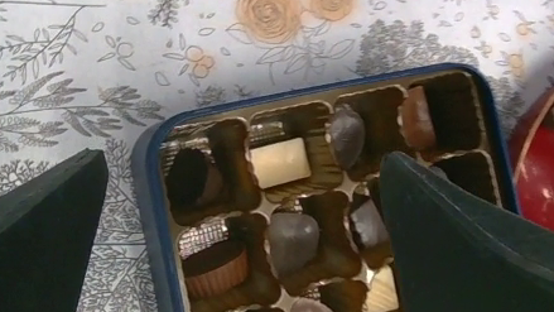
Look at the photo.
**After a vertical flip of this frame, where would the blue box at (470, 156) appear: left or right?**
Right

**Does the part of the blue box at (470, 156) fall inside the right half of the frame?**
Yes

